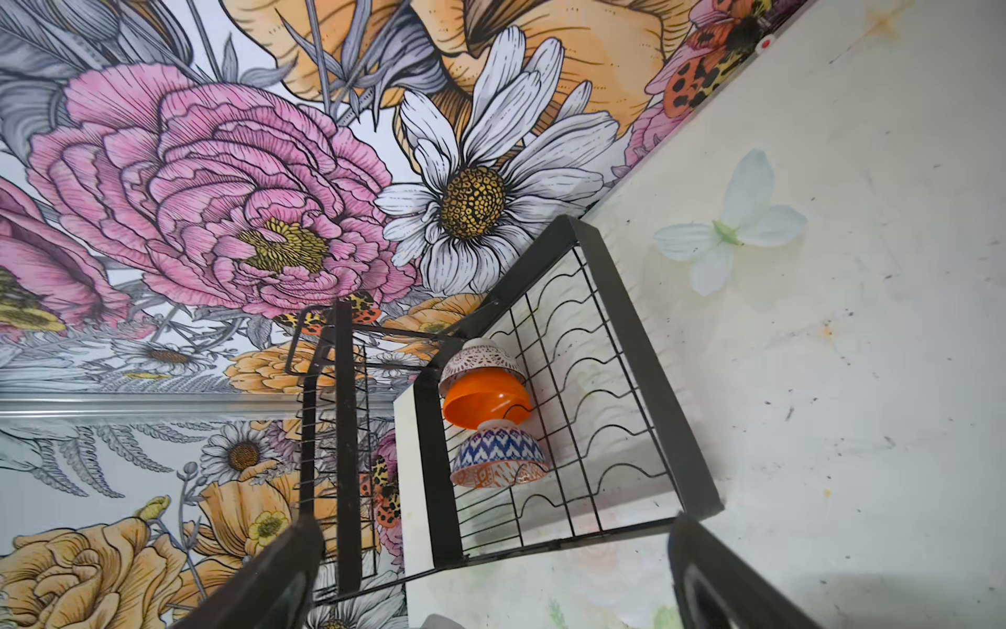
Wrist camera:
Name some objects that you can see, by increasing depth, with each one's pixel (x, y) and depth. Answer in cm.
- blue white patterned bowl: [500, 453], 37.3 cm
- white patterned bowl: [479, 353], 43.1 cm
- orange bowl: [479, 396], 46.5 cm
- black metal dish rack: [467, 496], 55.8 cm

